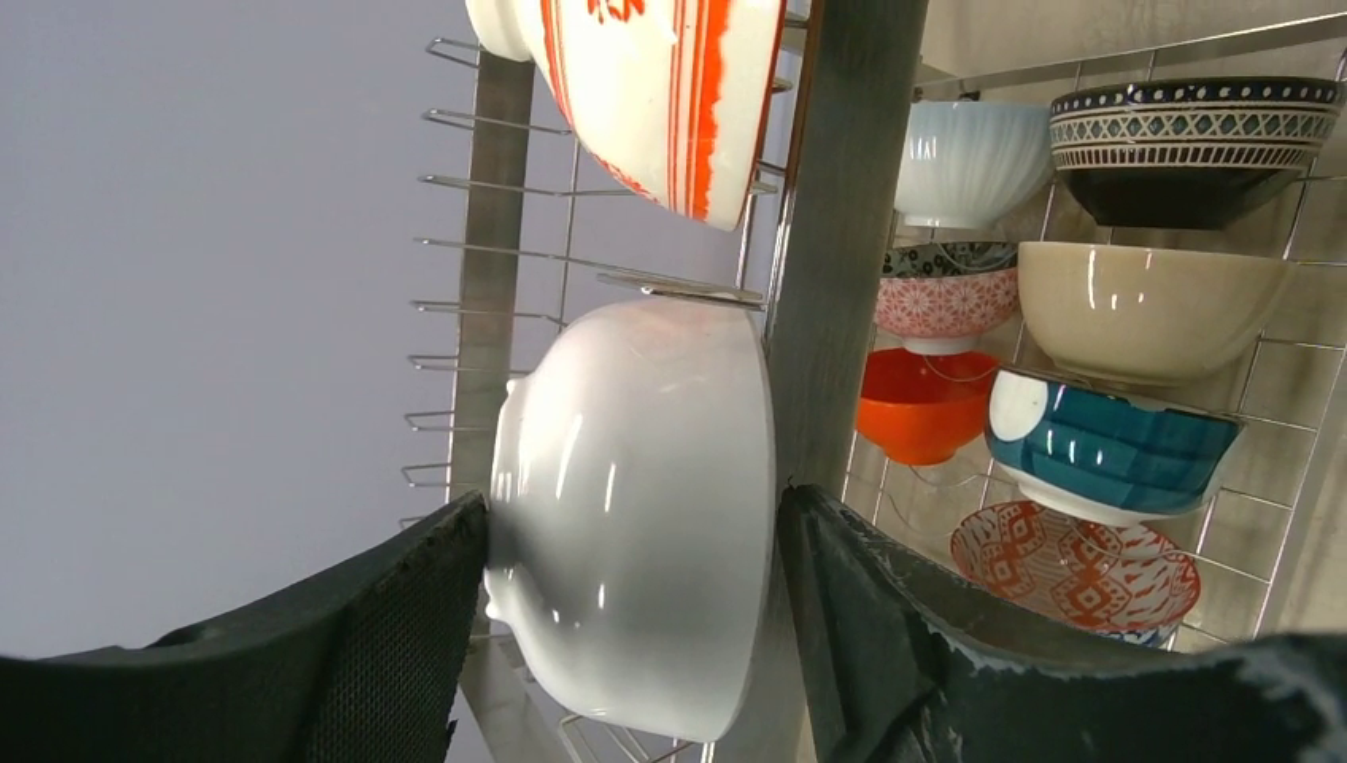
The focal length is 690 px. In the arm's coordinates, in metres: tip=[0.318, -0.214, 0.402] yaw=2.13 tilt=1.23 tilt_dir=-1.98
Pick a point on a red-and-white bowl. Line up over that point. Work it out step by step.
Red-and-white bowl: pixel (667, 81)
Spot straight below the gripper: (648, 503)
Error right in the image: about 0.037 m
Error up in the image: about 0.074 m
Image right, in the arm's axes = (cos(yaw), sin(yaw)) = (cos(2.13), sin(2.13)) = (-0.531, 0.848)
Image up, in the arm's axes = (-sin(yaw), cos(yaw)) = (-0.848, -0.531)
Move = error right * image right + error up * image up = 0.037 * (-0.531, 0.848) + 0.074 * (-0.848, -0.531) = (-0.082, -0.008) m
Target = tip + move = (0.318, -0.214) + (-0.082, -0.008) = (0.236, -0.222) m
Distance to move = sqrt((-0.082)^2 + (-0.008)^2) = 0.082 m
Lined up to begin with (within 0.02 m)? 0.082 >= 0.02, so no
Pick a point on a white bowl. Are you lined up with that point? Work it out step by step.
White bowl: pixel (636, 523)
Spot straight below the gripper: (648, 503)
Error right in the image: about 0.011 m
Error up in the image: about -0.002 m
Image right, in the arm's axes = (cos(yaw), sin(yaw)) = (cos(2.13), sin(2.13)) = (-0.531, 0.848)
Image up, in the arm's axes = (-sin(yaw), cos(yaw)) = (-0.848, -0.531)
Move = error right * image right + error up * image up = 0.011 * (-0.531, 0.848) + (-0.002) * (-0.848, -0.531) = (-0.004, 0.010) m
Target = tip + move = (0.318, -0.214) + (-0.004, 0.010) = (0.314, -0.204) m
Distance to move = sqrt((-0.004)^2 + 0.010^2) = 0.011 m
Lined up (within 0.02 m)? 0.011 < 0.02, so yes
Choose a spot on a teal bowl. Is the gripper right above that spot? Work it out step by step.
Teal bowl: pixel (1112, 452)
Spot straight below the gripper: (648, 503)
Error right in the image: about -0.025 m, after correcting for the viewing angle (in raw pixels, the point is right of the landing spot)
Error up in the image: about 0.006 m
Image right, in the arm's axes = (cos(yaw), sin(yaw)) = (cos(2.13), sin(2.13)) = (-0.531, 0.848)
Image up, in the arm's axes = (-sin(yaw), cos(yaw)) = (-0.848, -0.531)
Move = error right * image right + error up * image up = -0.025 * (-0.531, 0.848) + 0.006 * (-0.848, -0.531) = (0.008, -0.024) m
Target = tip + move = (0.318, -0.214) + (0.008, -0.024) = (0.326, -0.238) m
Distance to move = sqrt(0.008^2 + (-0.024)^2) = 0.025 m
Lined up (within 0.02 m)? 0.025 >= 0.02, so no
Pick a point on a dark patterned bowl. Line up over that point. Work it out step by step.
Dark patterned bowl: pixel (1193, 153)
Spot straight below the gripper: (648, 503)
Error right in the image: about 0.009 m
Error up in the image: about 0.131 m
Image right, in the arm's axes = (cos(yaw), sin(yaw)) = (cos(2.13), sin(2.13)) = (-0.531, 0.848)
Image up, in the arm's axes = (-sin(yaw), cos(yaw)) = (-0.848, -0.531)
Move = error right * image right + error up * image up = 0.009 * (-0.531, 0.848) + 0.131 * (-0.848, -0.531) = (-0.116, -0.062) m
Target = tip + move = (0.318, -0.214) + (-0.116, -0.062) = (0.202, -0.276) m
Distance to move = sqrt((-0.116)^2 + (-0.062)^2) = 0.132 m
Lined up to begin with (within 0.02 m)? 0.132 >= 0.02, so no
